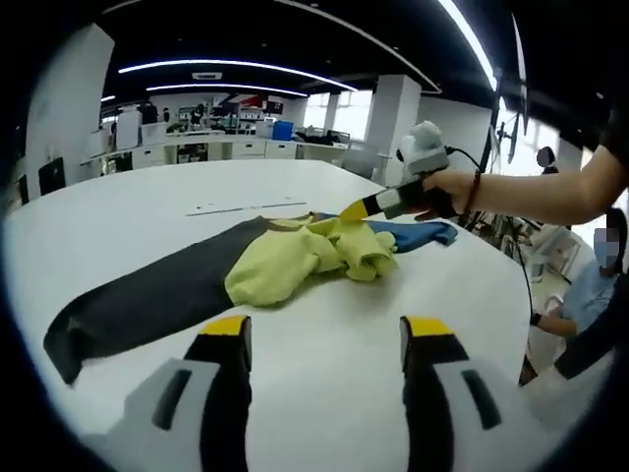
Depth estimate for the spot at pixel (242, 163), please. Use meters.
Somewhere near 0.83 m.
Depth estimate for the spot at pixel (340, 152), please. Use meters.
Somewhere near 3.00 m.
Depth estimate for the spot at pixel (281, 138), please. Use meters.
Somewhere near 2.46 m.
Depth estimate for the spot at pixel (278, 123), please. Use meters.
Somewhere near 2.38 m.
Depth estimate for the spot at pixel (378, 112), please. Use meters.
Somewhere near 4.01 m.
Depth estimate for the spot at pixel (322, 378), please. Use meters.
Somewhere near 0.15 m.
